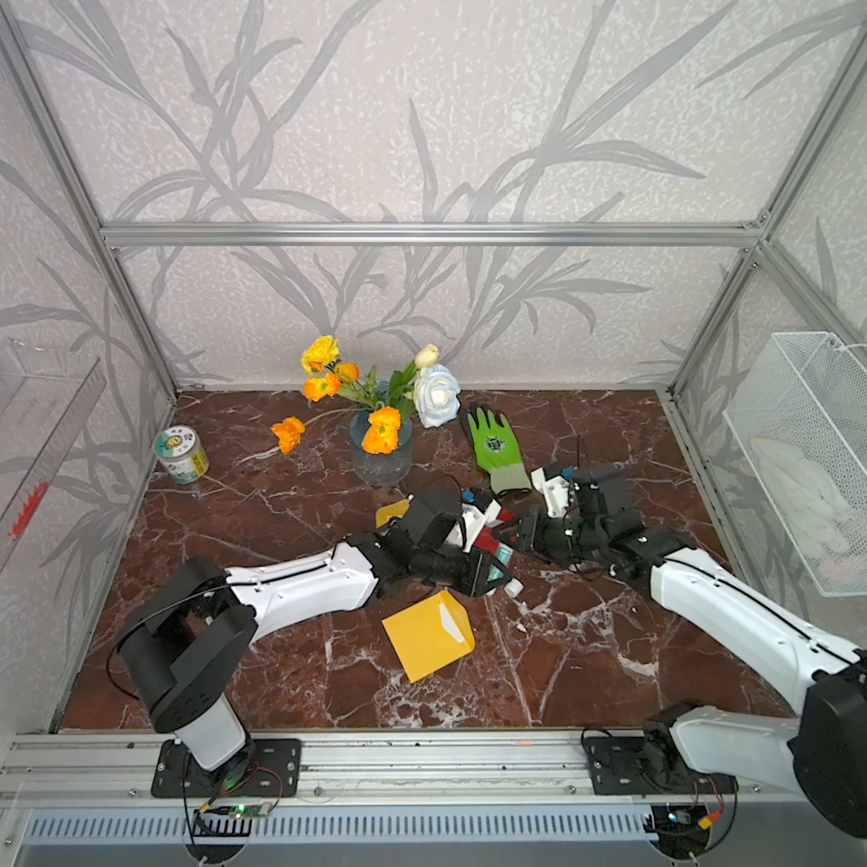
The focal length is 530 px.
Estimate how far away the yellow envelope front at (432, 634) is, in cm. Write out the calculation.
True span ~ 13.2 cm
Edges: (396, 652), (469, 616)
Span in pixels = sqrt((469 - 396)**2 + (652 - 616)**2) = 81 px
Distance from the camera = focal length * true span / span in pixels = 530 * 13.2 / 81 = 86.4 cm
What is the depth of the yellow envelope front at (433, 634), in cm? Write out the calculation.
True span ~ 11.0 cm
Edges: (417, 603), (449, 666)
Span in pixels = sqrt((449 - 417)**2 + (666 - 603)**2) = 71 px
Distance from the camera = focal length * true span / span in pixels = 530 * 11.0 / 71 = 82.1 cm
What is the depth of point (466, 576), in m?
0.73
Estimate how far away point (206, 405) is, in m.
1.21
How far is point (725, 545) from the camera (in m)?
0.99
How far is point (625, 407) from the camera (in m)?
1.20
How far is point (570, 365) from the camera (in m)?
1.24
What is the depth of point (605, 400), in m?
1.22
